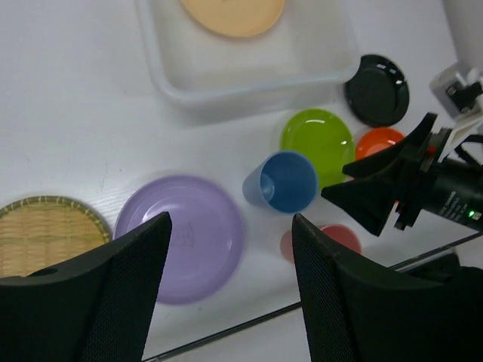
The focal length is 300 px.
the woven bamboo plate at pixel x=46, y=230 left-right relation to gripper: Left
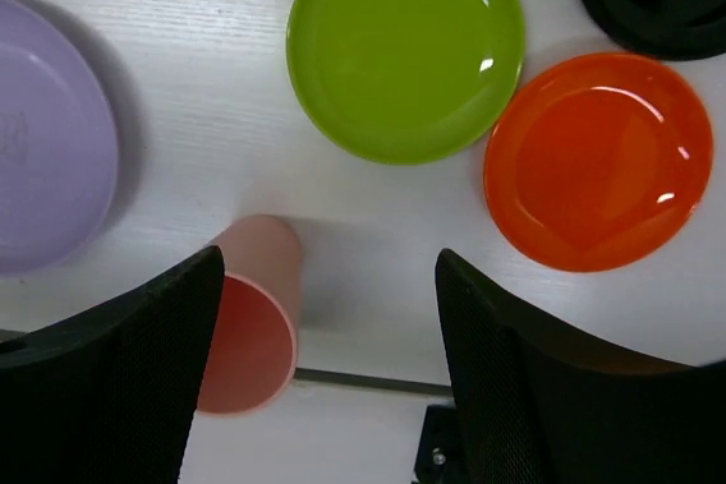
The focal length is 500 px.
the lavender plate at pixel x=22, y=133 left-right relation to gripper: Left
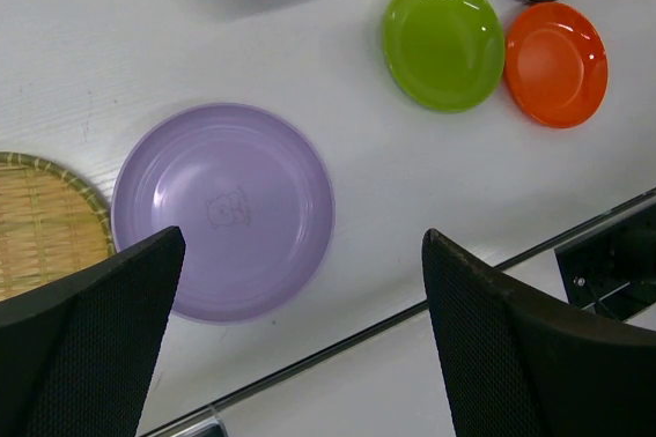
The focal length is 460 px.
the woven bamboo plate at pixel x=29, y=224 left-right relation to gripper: Left
